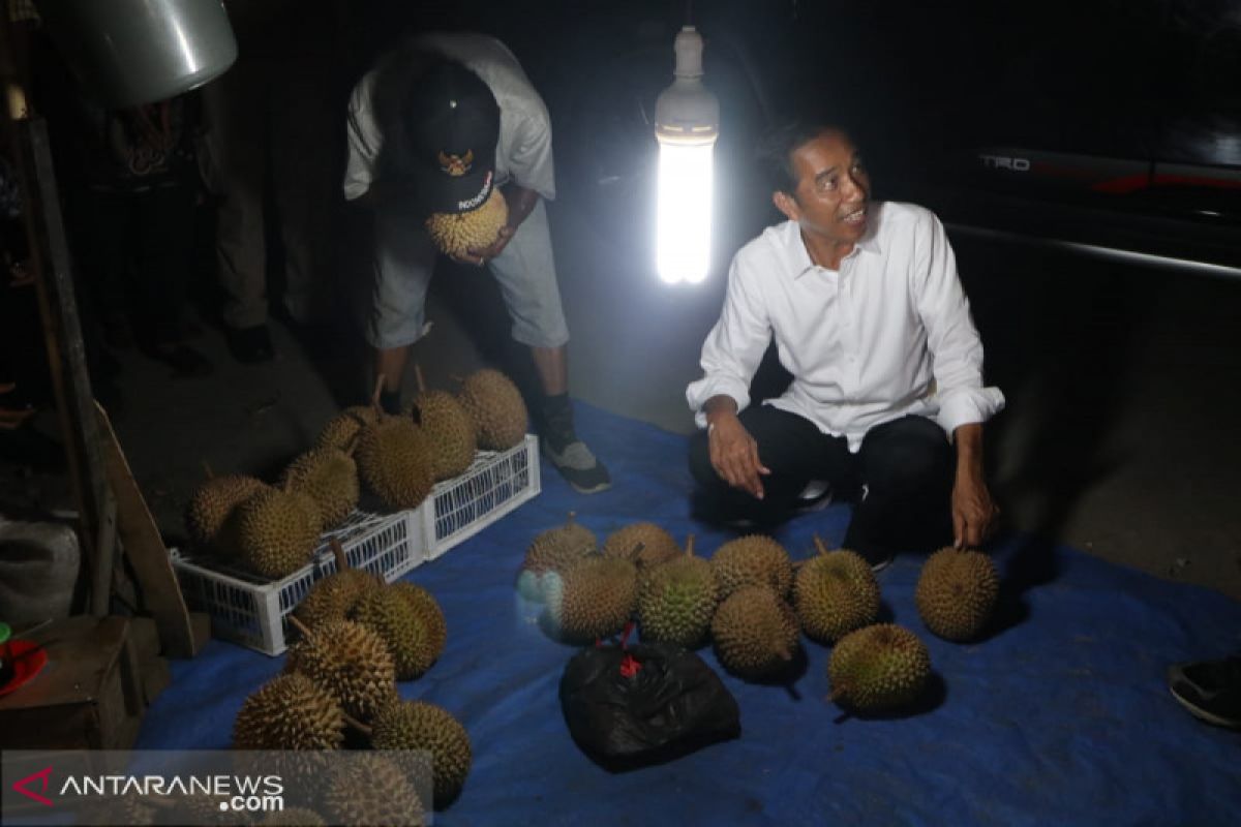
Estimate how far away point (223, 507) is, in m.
2.857
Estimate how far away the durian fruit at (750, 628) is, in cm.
263.7
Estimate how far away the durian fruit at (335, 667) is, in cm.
234.6
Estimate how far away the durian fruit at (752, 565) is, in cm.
277.0
